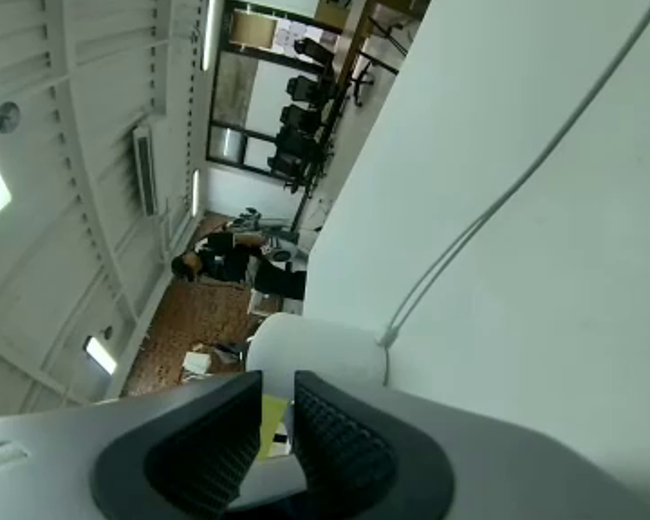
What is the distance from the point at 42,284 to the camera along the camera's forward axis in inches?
73.91

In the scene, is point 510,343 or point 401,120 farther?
point 401,120

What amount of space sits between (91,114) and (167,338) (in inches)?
144.57

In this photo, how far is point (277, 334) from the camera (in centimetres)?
20.0

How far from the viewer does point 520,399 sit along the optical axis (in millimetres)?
100

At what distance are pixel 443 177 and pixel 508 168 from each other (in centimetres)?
6.6

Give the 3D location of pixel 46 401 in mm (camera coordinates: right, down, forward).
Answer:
(-3193, 1781, 2067)

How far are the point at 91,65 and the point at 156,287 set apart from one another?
375.5 cm

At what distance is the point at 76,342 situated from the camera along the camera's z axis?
2.667 m

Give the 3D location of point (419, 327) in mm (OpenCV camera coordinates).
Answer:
(65, 46, 186)

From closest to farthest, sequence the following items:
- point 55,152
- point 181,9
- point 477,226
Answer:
point 477,226 → point 55,152 → point 181,9

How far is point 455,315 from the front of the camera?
15.5 centimetres

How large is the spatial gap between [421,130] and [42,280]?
3293mm

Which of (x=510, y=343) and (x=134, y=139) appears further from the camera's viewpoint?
(x=134, y=139)

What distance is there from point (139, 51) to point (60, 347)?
12.222 ft

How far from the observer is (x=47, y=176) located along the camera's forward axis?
1625mm

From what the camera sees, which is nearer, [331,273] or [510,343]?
[510,343]

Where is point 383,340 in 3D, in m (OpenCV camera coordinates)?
(0.046, 0.063, 0.213)

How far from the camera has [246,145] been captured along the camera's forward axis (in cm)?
437.3

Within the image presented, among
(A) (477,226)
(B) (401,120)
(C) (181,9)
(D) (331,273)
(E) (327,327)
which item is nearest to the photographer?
(A) (477,226)

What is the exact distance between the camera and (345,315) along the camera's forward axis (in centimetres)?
32.7

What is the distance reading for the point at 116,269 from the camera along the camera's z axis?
121.24 inches

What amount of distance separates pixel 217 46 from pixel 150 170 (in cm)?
241.9
